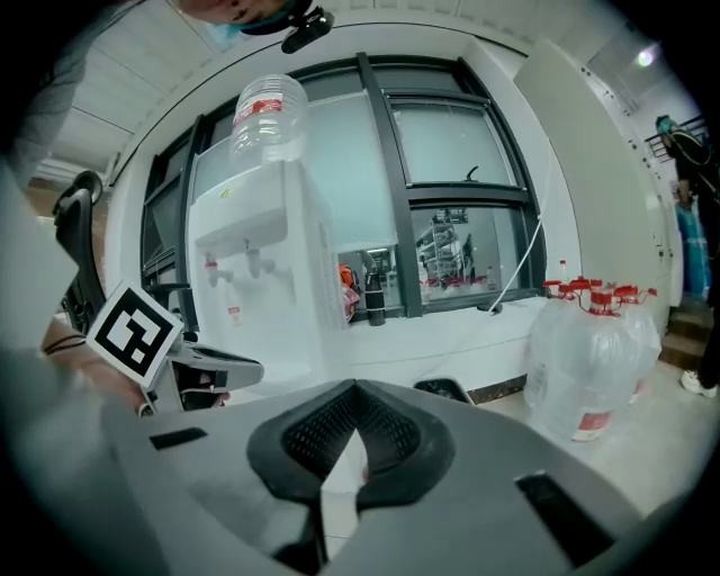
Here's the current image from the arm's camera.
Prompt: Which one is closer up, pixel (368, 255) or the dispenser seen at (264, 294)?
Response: The dispenser seen at (264, 294).

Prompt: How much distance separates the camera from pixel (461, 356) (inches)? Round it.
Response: Approximately 22 inches.

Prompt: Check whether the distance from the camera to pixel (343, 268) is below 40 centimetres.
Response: Nope.

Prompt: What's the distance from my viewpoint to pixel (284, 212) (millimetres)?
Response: Approximately 256 millimetres.

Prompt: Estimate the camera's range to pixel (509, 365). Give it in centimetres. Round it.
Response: Approximately 55 centimetres.

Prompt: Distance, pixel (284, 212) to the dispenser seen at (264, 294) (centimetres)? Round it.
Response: Approximately 15 centimetres.

